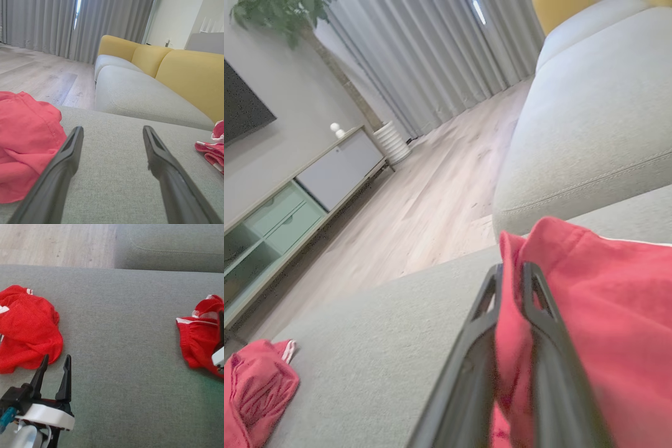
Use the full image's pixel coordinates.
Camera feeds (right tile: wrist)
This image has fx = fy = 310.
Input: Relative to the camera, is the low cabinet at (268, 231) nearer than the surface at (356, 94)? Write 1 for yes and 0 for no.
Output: 1
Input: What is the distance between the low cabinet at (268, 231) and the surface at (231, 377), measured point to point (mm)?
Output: 1939 millimetres
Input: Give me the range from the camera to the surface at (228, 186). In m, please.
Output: 2.375 metres
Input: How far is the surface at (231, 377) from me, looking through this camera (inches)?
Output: 14.5 inches
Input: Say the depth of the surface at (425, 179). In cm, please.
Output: 234.2 centimetres
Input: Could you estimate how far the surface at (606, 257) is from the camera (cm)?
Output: 12.7 centimetres
